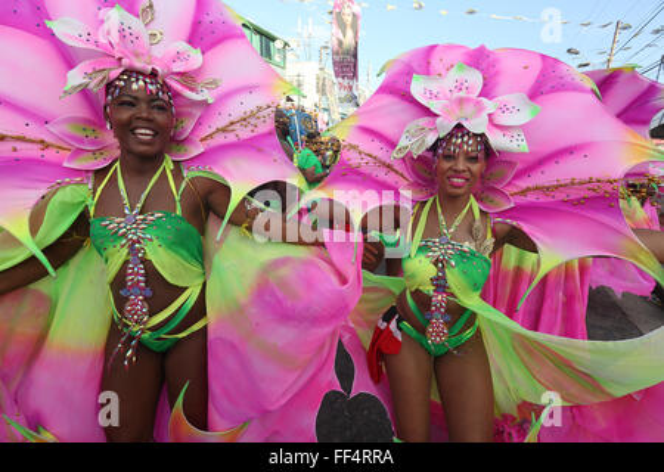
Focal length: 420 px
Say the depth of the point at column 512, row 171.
I'd estimate 140 cm.

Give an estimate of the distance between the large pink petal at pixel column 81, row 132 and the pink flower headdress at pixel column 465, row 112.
Estimated: 121 cm.

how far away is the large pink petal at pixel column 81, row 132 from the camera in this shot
The large pink petal at pixel column 81, row 132 sits about 133 cm away.

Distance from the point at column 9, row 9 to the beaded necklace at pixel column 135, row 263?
Roughly 82 cm.

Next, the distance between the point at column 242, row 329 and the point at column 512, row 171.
~104 cm

